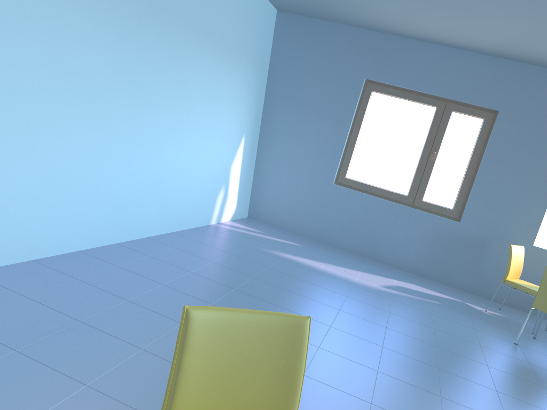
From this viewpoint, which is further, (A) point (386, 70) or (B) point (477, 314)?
(A) point (386, 70)

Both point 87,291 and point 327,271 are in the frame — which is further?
point 327,271

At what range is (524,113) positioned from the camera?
4.96 meters

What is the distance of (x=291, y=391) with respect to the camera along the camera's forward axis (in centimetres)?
120

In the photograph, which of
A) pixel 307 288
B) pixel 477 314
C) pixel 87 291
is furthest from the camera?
pixel 477 314

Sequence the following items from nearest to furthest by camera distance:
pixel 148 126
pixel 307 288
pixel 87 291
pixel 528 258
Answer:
pixel 87 291
pixel 148 126
pixel 307 288
pixel 528 258

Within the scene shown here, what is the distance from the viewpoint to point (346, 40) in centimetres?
543

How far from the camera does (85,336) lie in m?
2.17

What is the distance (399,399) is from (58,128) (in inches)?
93.6

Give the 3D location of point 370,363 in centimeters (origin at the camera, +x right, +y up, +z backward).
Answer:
(56, -92, -274)

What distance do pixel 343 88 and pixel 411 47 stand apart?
2.78 ft

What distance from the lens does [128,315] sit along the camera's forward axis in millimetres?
2496

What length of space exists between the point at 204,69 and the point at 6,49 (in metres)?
2.04

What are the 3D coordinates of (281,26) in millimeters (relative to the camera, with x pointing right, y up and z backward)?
(92, 2128, -5642)

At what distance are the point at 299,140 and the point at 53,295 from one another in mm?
3730

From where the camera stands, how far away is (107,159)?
3.18 m

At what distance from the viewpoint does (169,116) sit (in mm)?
3712

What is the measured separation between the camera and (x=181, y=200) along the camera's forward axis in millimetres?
4280

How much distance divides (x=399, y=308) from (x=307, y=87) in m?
2.86

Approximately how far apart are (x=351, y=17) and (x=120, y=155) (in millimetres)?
3085

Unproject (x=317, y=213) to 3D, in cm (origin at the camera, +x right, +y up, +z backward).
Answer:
(52, -10, -567)

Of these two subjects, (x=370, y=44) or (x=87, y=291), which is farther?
(x=370, y=44)

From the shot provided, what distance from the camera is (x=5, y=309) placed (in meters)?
2.21
